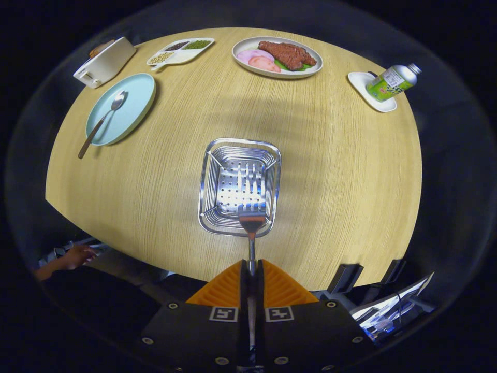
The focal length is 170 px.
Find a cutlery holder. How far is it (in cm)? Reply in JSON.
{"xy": [213, 178], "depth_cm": 25.8}
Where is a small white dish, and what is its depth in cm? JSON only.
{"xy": [363, 85], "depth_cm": 25.5}
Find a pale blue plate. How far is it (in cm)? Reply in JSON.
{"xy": [134, 111], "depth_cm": 24.6}
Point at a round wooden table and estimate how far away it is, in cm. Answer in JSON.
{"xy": [341, 171], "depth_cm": 25.8}
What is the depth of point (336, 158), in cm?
25.8
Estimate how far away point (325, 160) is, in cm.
25.8
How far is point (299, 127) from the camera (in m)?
0.257
